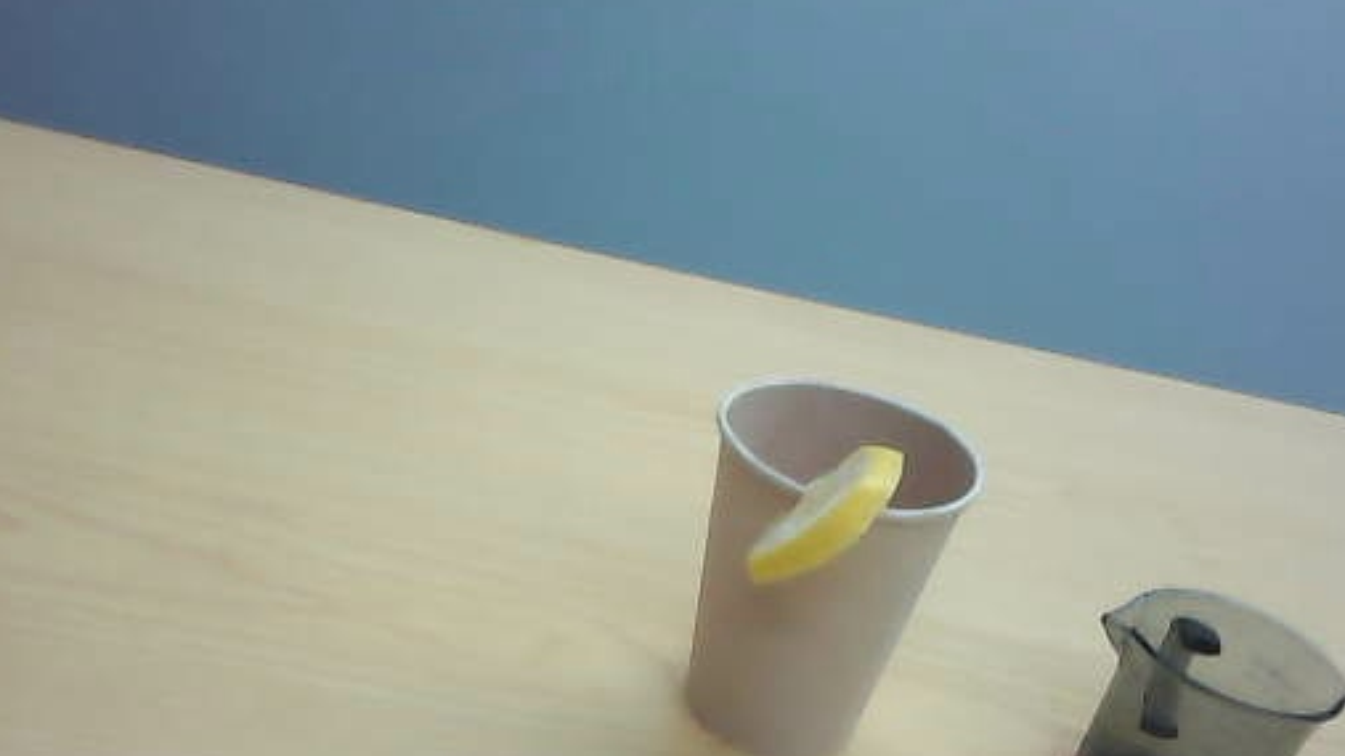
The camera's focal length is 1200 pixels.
The estimated length of the cup located at 786,664 is 109 millimetres.
The true width of the cup located at 786,664 is 59 millimetres.
